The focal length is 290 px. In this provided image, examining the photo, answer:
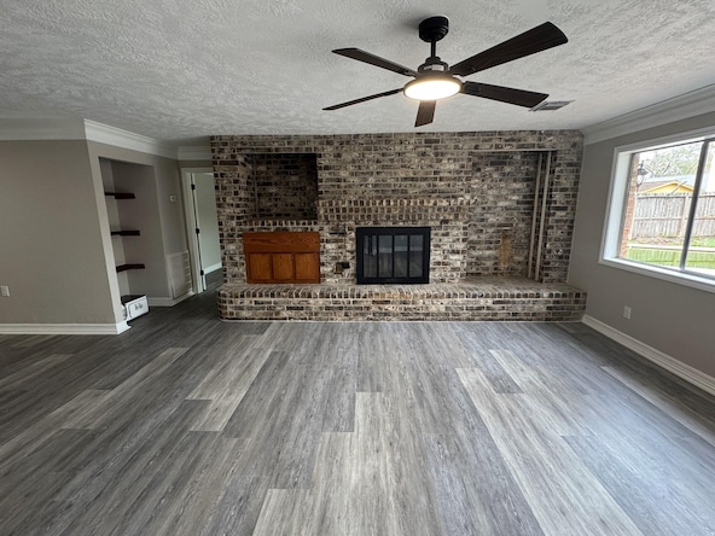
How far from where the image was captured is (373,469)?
1.70m

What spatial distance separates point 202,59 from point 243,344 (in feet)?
8.59

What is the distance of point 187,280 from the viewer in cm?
498

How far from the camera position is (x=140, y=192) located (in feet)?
13.8

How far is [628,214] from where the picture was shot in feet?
10.7

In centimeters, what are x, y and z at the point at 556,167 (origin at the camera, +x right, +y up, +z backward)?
(267, 136, -389)

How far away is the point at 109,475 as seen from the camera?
1.70 m

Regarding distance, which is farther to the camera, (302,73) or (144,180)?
(144,180)

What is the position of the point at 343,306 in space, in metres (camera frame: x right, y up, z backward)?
(-0.19, -0.50, -3.93)

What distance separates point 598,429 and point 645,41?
2418 mm

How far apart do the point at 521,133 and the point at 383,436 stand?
3977 millimetres

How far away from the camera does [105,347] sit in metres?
3.23

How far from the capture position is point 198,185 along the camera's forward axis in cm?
542

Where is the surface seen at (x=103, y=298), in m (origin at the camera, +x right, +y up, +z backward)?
(-3.04, -0.36, -3.49)

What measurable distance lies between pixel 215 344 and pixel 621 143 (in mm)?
5041

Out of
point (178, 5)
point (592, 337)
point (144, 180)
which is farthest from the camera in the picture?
point (144, 180)

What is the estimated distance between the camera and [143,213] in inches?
167

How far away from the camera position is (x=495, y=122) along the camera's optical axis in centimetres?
338

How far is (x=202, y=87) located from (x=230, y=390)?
7.99 ft

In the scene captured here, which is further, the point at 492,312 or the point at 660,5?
the point at 492,312

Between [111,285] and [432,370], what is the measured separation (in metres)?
3.81

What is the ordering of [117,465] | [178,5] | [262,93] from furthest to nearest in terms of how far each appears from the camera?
[262,93]
[117,465]
[178,5]

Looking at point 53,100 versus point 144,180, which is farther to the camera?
point 144,180
